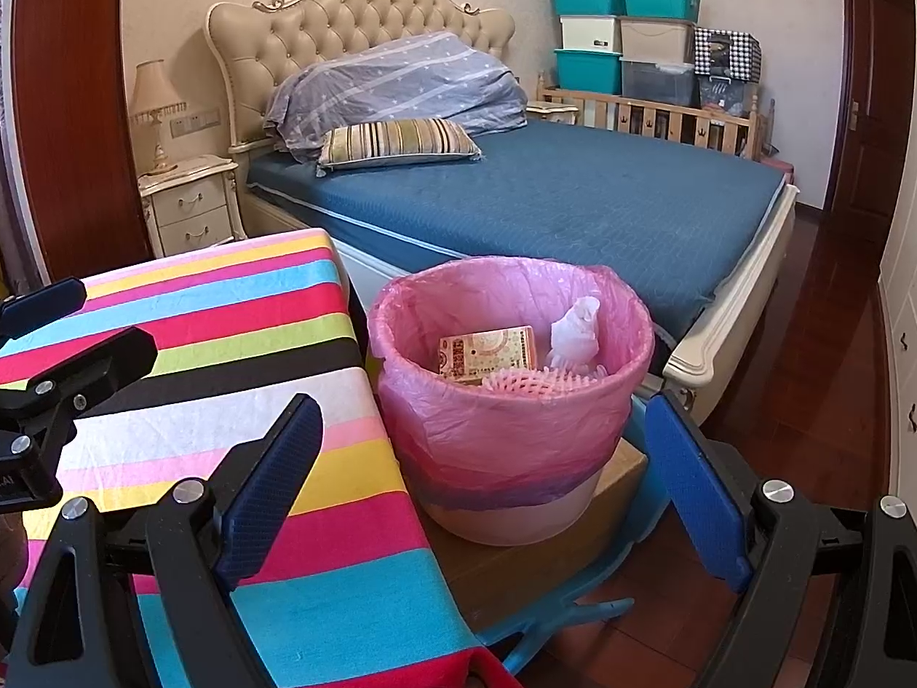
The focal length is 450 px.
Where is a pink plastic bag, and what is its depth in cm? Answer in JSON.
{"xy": [474, 448], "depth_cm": 29.2}
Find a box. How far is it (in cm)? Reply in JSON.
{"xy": [648, 41], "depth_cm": 276.1}
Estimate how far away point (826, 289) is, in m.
1.97
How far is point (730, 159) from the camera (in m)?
1.77
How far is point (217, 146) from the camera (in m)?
1.83
